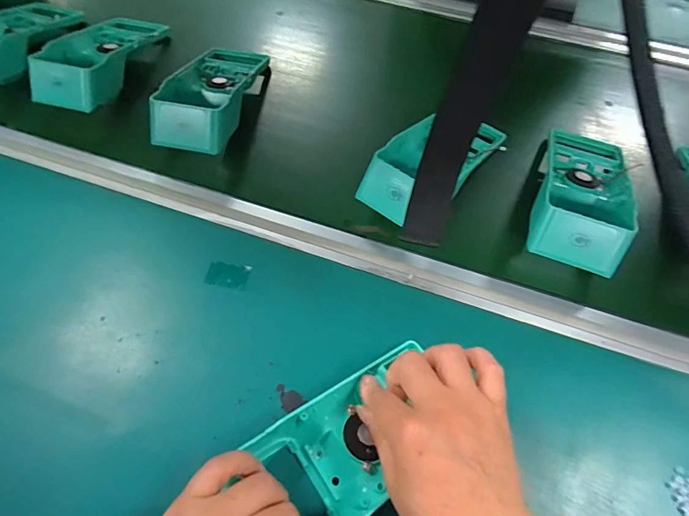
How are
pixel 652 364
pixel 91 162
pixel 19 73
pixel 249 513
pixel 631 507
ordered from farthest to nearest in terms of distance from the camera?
pixel 19 73
pixel 91 162
pixel 652 364
pixel 631 507
pixel 249 513

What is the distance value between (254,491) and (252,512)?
0.037 ft

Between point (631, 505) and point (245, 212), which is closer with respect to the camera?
point (631, 505)

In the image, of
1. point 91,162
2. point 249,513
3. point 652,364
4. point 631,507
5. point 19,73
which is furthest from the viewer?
point 19,73

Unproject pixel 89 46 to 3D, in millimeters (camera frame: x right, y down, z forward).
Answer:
(-338, -281, 558)

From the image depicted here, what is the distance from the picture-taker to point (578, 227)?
37.6 centimetres

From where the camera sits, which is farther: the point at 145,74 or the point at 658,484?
the point at 145,74

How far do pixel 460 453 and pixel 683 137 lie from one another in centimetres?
60.5

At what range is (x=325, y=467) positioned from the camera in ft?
1.015

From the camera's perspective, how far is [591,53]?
0.587 m

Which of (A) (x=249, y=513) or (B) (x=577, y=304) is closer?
(A) (x=249, y=513)

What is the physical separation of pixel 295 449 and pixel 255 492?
7.7 cm

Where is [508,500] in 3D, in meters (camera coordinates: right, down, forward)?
(0.091, 0.135, 0.233)

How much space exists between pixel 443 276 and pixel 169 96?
0.360 meters

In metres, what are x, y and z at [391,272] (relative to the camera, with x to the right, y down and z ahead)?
(0.045, 0.014, 0.401)

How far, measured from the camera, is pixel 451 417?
0.249 m

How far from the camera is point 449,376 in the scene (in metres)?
0.267

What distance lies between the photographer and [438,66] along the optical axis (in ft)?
2.010

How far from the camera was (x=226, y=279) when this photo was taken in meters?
0.392

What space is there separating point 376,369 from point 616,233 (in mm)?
244

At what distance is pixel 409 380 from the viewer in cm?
27.5

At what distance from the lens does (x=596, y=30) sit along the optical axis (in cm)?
61.3

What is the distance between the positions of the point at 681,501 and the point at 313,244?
35.7 cm
